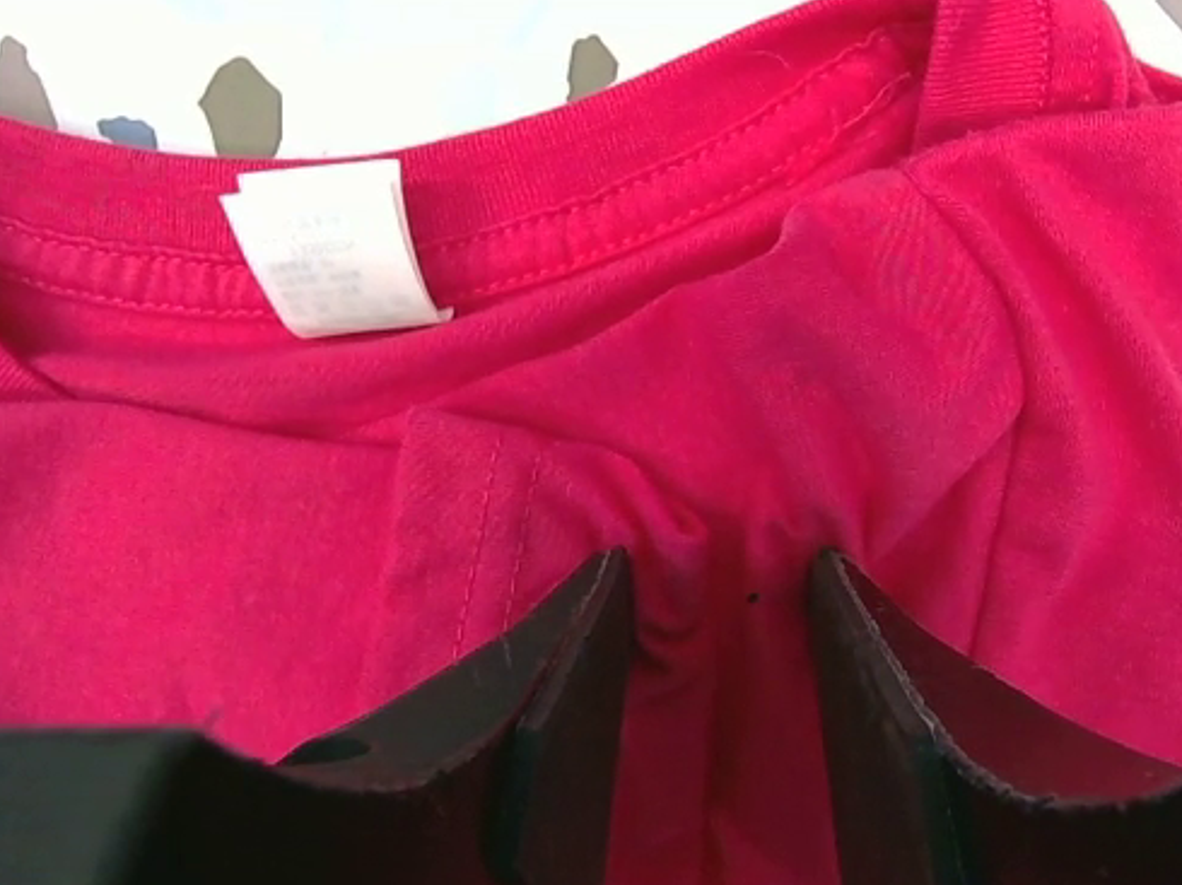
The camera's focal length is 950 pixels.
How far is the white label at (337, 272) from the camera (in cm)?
13.8
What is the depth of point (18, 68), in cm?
16.3
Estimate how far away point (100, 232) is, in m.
0.155
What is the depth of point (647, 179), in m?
0.150
